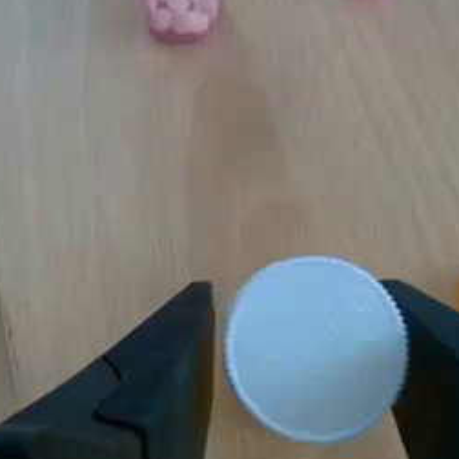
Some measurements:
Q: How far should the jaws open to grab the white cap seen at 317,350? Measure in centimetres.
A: 2.6 centimetres
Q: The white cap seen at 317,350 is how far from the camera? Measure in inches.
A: 3.3 inches
